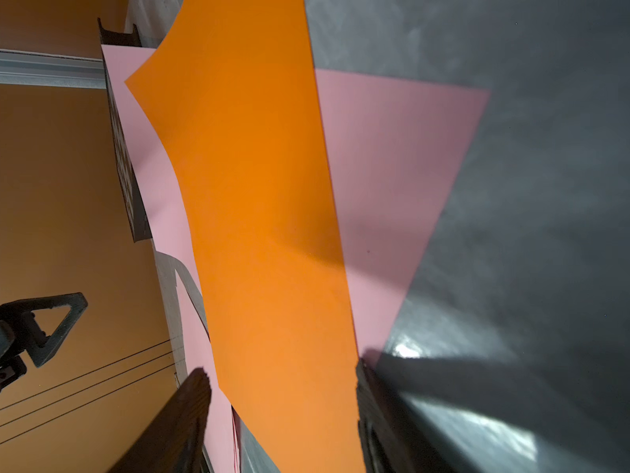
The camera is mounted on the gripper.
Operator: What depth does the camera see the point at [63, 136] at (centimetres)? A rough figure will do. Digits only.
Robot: 48
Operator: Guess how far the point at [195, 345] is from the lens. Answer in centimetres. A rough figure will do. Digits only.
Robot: 35
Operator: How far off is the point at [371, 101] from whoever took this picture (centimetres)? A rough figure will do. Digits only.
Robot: 8
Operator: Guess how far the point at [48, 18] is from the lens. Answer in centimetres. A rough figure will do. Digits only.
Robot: 33
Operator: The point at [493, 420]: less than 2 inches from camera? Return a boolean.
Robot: False
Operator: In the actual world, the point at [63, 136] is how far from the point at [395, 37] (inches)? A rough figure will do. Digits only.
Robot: 28
